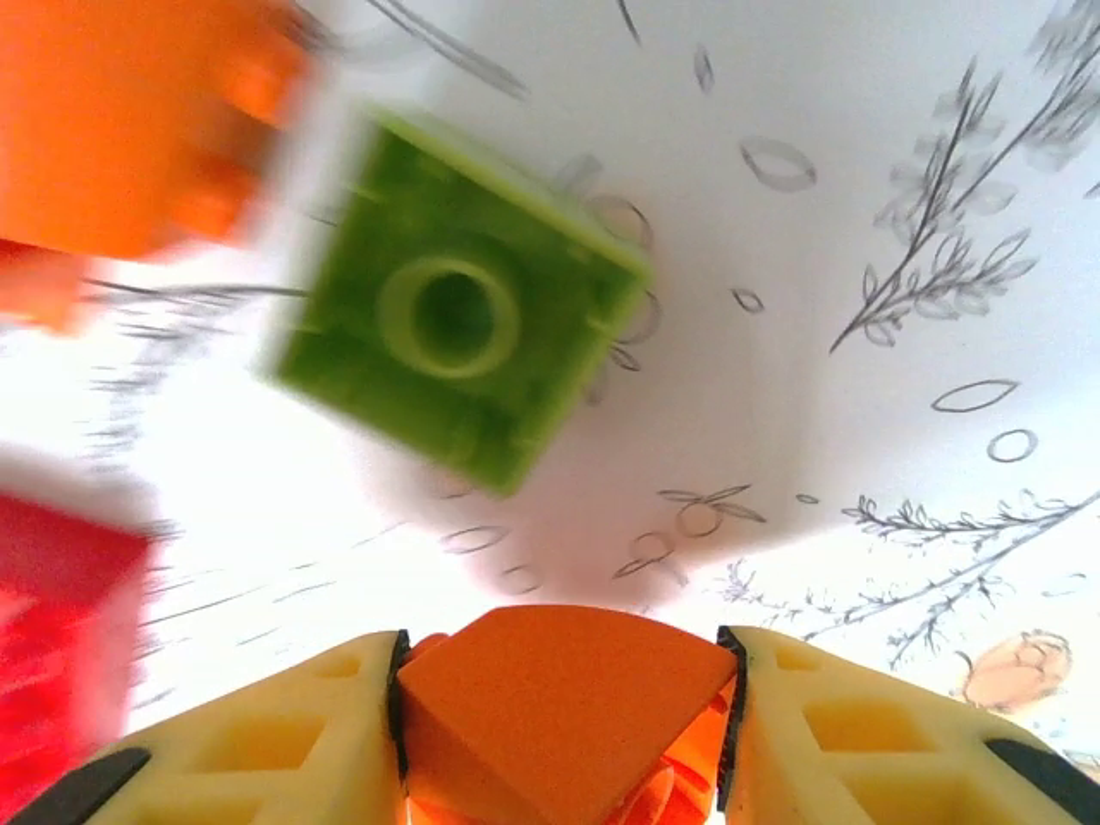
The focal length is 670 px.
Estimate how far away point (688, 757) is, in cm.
8.6
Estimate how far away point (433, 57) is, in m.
0.081
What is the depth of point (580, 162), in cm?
8.5
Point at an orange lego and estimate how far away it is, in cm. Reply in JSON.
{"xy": [590, 683], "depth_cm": 8.0}
